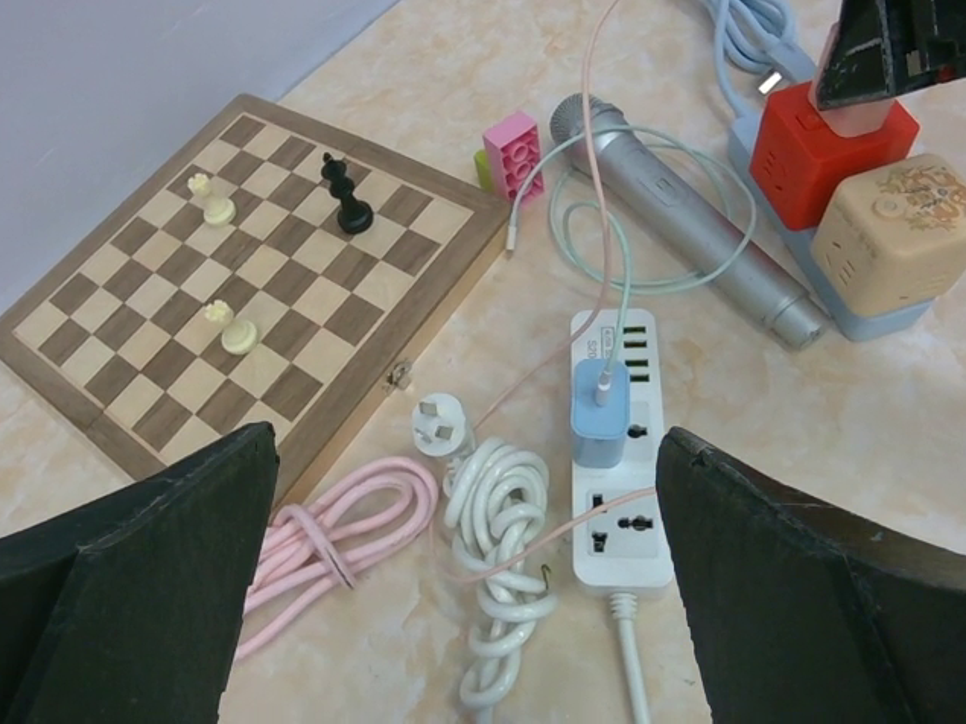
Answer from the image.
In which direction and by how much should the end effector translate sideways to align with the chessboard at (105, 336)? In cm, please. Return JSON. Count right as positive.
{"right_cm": -24.9}
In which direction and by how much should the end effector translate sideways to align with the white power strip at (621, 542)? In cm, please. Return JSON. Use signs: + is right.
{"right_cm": 8.0}
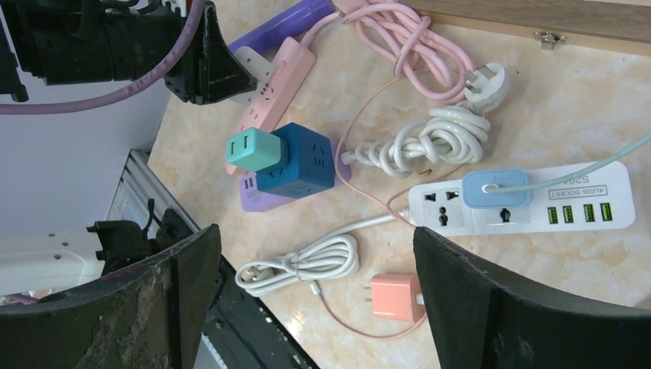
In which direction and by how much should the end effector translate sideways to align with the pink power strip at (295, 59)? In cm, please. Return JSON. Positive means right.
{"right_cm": -3.3}
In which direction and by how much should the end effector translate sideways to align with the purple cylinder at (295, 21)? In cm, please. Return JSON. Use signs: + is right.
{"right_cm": -3.4}
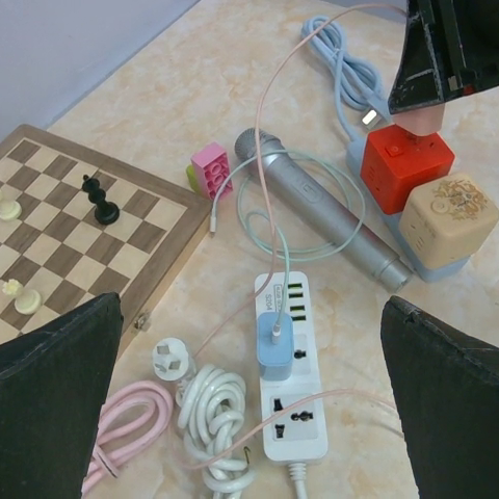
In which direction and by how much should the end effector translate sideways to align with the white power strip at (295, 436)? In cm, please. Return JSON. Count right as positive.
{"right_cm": 3.7}
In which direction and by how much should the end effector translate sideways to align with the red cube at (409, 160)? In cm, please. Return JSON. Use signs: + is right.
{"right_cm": 14.6}
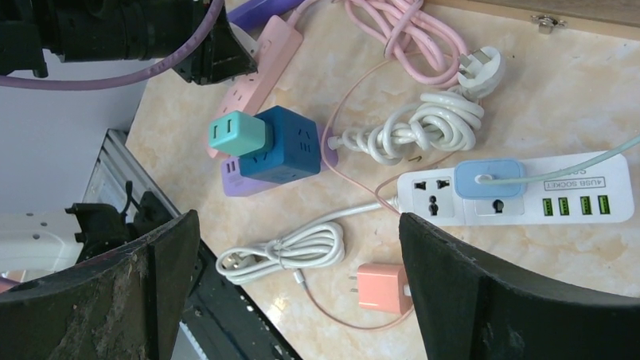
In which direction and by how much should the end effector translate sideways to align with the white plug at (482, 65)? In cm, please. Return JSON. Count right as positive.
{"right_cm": 13.9}
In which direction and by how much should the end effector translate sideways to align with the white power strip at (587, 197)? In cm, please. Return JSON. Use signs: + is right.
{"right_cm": 19.7}
